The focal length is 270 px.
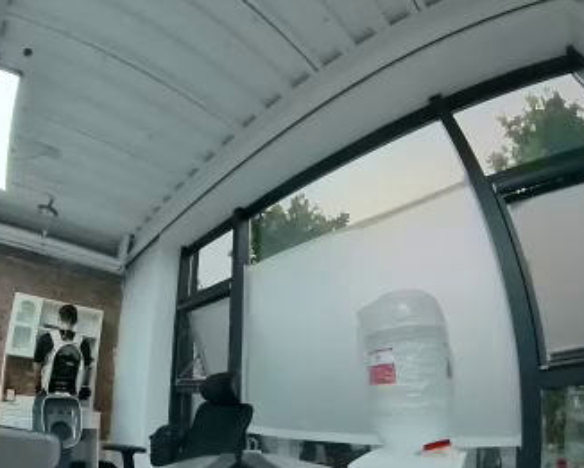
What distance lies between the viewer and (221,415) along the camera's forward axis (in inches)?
44.65

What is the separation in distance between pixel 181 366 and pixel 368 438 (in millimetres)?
1846

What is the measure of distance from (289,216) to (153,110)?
129.0 centimetres

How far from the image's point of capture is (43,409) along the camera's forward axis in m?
1.205

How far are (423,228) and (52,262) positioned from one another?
3670 mm

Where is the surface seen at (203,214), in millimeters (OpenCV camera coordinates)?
(-820, -209, 2509)

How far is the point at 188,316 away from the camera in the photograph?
8.068 feet

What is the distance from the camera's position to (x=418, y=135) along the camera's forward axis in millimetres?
1710

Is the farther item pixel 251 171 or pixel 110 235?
pixel 110 235

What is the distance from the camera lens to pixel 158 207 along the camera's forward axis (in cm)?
271.2

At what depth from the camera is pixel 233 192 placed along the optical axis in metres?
2.321

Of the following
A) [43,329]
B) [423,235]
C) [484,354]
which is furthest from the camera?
[43,329]

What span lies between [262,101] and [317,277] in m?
1.310

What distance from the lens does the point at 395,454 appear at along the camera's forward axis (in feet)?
1.929

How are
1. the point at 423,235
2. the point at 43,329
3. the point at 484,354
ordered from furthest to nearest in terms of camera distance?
the point at 43,329
the point at 423,235
the point at 484,354

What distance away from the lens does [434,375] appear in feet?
2.088

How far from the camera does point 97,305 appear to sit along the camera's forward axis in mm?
2713

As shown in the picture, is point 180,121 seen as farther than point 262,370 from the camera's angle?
Yes

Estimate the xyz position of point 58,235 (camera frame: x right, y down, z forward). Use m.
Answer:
(-2.841, -0.166, 2.663)

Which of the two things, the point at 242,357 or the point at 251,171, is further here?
the point at 251,171

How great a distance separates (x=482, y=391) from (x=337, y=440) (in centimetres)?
76.8

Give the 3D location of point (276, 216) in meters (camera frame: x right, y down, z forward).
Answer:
(-0.120, -0.147, 2.245)

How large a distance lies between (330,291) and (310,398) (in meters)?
0.654
